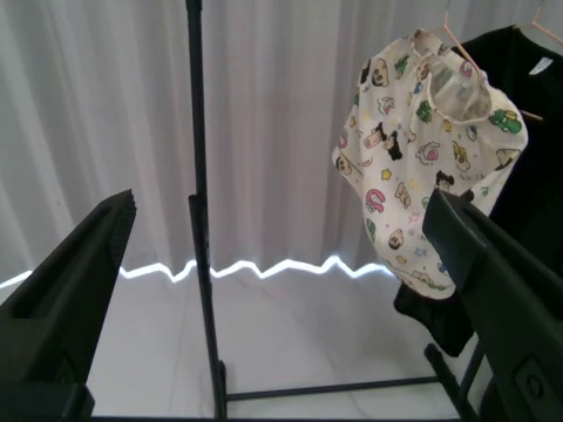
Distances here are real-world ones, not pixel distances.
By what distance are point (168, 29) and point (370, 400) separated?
126.7 cm

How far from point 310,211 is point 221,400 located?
69.2 centimetres

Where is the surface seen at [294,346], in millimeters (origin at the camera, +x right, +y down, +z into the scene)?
(45, 488, 1360)

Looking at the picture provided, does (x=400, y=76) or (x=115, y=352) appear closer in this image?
(x=400, y=76)

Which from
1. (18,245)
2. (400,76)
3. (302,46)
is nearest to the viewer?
(400,76)

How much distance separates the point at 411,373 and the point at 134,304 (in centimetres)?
104.7

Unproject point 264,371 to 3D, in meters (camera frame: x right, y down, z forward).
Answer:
(-0.060, 0.546, 1.277)

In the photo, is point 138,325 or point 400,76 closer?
point 400,76

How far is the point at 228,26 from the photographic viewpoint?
1032mm

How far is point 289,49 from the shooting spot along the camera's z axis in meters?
1.085

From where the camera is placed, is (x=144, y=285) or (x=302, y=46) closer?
(x=302, y=46)

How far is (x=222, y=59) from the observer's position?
1.088 meters

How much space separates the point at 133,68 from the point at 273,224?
0.714m

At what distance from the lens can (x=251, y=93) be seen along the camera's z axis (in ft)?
3.768

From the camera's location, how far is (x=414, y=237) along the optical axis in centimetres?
75.0

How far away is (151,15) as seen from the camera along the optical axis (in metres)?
1.009

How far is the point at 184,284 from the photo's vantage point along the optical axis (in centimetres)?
154.5

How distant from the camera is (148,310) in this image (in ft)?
4.731

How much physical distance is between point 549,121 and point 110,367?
1374 mm

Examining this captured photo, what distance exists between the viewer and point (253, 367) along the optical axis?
1.282 metres

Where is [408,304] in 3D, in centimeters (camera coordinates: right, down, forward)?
(34.2, 25.5, 105.7)

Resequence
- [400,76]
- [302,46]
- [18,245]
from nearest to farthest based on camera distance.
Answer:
[400,76], [302,46], [18,245]

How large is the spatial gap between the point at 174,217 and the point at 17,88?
643mm
